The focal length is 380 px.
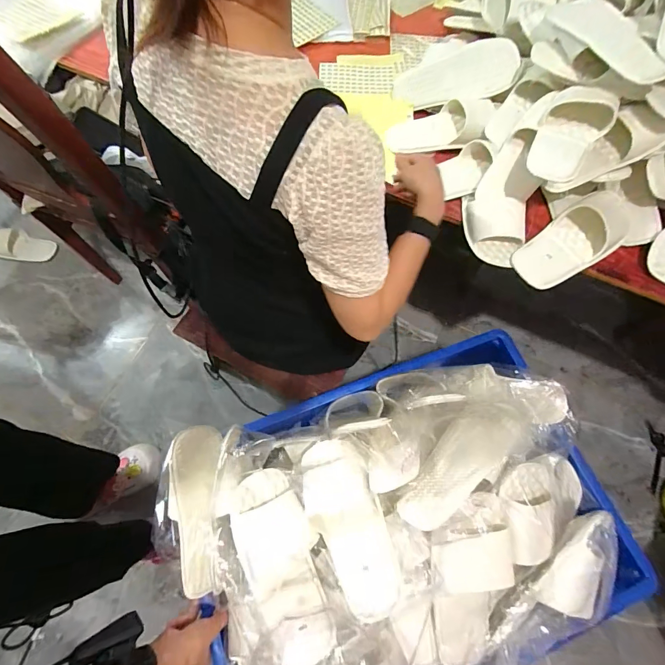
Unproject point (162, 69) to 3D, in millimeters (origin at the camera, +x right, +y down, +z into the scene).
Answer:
(-173, -268, 383)

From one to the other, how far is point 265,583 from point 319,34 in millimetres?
1109

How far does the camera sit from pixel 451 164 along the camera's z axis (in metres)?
0.732

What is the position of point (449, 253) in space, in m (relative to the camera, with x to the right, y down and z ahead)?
(0.369, -0.248, 1.182)

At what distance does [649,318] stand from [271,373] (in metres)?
1.204

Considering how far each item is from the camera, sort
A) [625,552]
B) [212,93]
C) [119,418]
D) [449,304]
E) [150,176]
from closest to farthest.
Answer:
[212,93], [625,552], [150,176], [119,418], [449,304]

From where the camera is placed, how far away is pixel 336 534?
20.69 inches

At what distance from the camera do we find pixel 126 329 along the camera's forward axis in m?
1.190

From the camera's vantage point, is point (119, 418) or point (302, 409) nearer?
point (302, 409)

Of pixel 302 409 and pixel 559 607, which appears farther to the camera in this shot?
pixel 302 409

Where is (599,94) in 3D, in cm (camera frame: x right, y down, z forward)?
(41.6, -37.2, 58.5)

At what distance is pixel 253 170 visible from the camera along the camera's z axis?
0.385 metres

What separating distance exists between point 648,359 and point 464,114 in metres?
0.995

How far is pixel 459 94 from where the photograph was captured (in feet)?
2.437

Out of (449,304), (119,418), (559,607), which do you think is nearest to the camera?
(559,607)

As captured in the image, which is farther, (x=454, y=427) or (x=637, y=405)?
(x=637, y=405)

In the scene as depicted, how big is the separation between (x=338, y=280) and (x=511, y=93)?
562 millimetres

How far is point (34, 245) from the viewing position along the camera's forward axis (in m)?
1.268

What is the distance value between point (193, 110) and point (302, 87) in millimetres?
120

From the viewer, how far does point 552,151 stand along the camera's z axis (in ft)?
1.903

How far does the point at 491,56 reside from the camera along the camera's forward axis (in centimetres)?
70.5

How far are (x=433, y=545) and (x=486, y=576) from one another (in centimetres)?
7.3

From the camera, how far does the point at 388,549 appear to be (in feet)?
1.660
